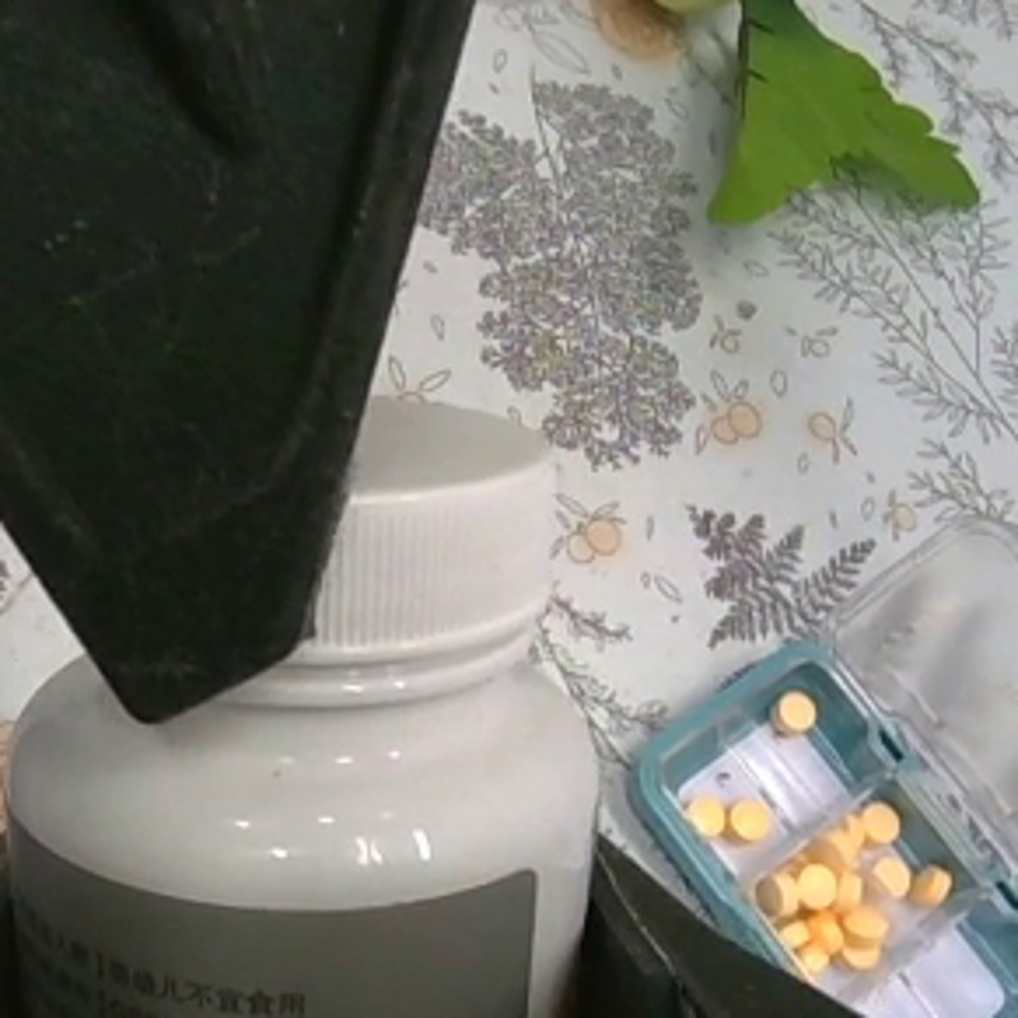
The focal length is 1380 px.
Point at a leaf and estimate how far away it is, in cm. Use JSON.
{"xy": [820, 117], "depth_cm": 38.2}
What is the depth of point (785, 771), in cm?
34.6
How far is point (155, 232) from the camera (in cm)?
7.8
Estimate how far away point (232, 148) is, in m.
0.077
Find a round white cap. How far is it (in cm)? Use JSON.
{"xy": [439, 564], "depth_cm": 9.7}
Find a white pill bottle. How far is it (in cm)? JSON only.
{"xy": [299, 897], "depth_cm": 9.7}
